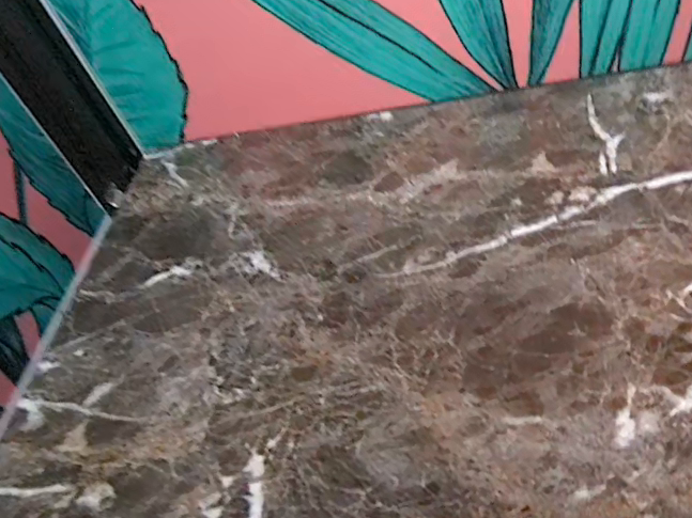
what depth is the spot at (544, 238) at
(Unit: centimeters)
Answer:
34.6 cm
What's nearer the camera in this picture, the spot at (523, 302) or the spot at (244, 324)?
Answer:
the spot at (523, 302)
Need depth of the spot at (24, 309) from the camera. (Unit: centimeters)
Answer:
50.0 cm
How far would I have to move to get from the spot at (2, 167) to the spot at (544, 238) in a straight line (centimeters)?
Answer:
32.9 cm
